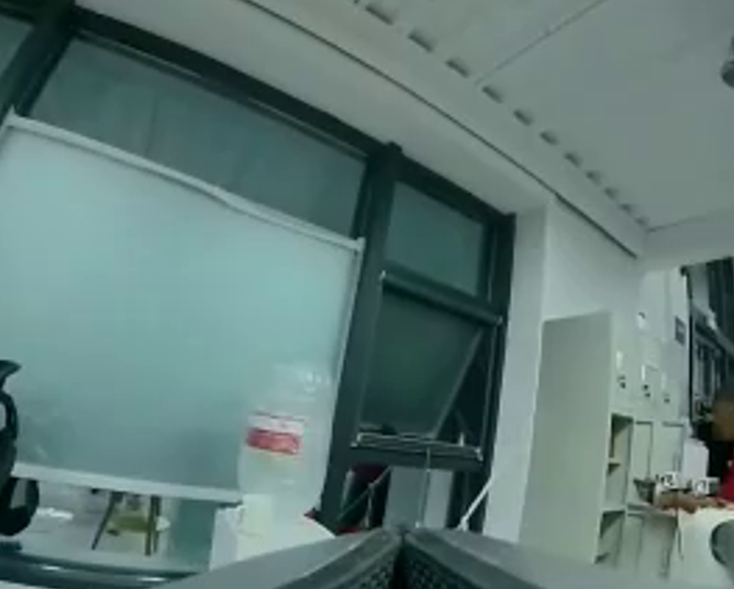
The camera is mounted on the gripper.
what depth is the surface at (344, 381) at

176.4 centimeters

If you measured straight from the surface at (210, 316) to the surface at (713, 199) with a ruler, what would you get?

308.0 centimeters

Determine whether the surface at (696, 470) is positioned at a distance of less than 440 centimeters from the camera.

Yes

